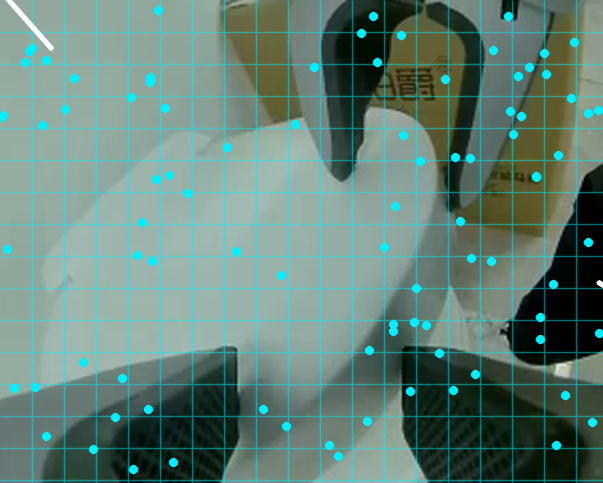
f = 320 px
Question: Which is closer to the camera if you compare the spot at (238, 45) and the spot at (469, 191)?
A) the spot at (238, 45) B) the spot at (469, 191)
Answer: B)

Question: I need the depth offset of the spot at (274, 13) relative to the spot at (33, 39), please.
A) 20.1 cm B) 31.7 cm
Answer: A)

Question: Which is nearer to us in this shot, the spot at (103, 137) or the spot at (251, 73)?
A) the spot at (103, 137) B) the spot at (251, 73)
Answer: A)

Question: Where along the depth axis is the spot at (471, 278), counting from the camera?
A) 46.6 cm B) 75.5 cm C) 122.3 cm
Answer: B)

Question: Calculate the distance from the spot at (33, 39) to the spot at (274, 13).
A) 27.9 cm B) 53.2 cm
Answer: B)

